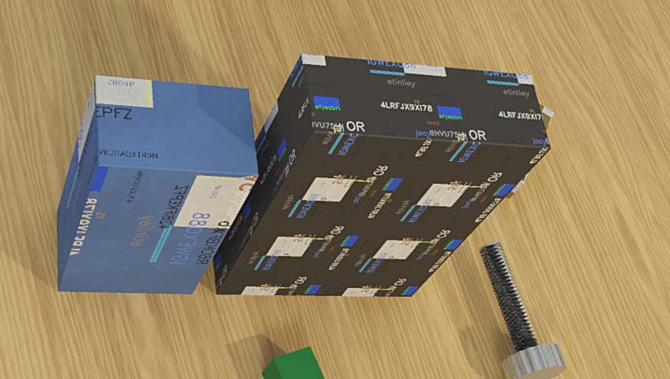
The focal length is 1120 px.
### Can you tell how much farther the camera is from the bolt at 518,324 than from the box at 376,176? Tell me briefly.
Something like 17.2 cm.

### Range to the point at 493,347? Tell me briefly.
91.3 cm.

### Give me the depth of the point at 626,301. Tell me briefly.
Depth: 98.4 cm.

